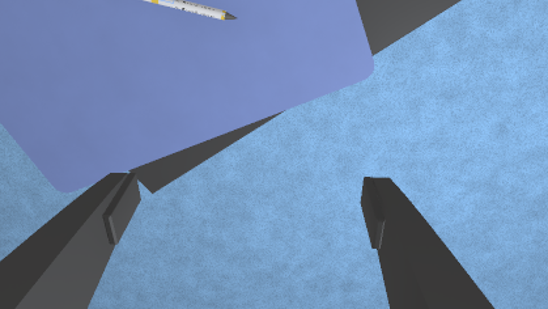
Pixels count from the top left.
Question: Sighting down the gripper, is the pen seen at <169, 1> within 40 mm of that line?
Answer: no

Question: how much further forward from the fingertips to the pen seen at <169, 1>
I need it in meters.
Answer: about 0.29 m

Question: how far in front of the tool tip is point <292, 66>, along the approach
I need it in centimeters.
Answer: about 30 cm

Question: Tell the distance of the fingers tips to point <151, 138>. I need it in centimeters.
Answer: about 36 cm

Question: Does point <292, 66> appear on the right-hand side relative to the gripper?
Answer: yes

